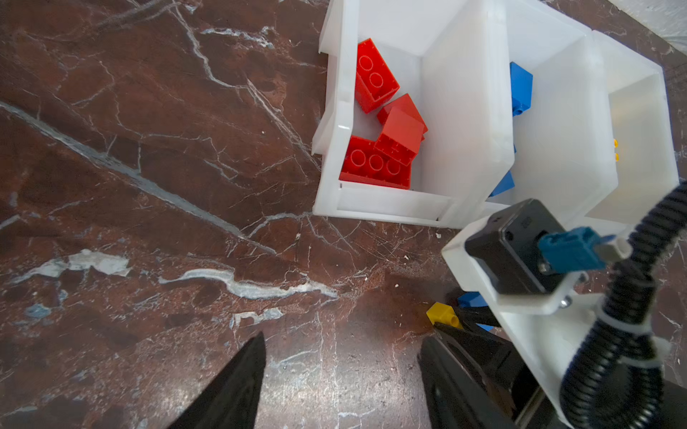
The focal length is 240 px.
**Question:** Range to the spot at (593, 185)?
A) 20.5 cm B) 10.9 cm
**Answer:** A)

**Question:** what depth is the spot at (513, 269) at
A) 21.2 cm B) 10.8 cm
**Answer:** B)

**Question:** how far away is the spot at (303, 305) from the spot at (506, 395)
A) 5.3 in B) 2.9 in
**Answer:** A)

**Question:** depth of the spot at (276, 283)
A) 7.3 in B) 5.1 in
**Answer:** A)

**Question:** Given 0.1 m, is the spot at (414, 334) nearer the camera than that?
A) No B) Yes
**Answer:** A)

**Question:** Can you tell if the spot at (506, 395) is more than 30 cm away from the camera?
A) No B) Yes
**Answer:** A)

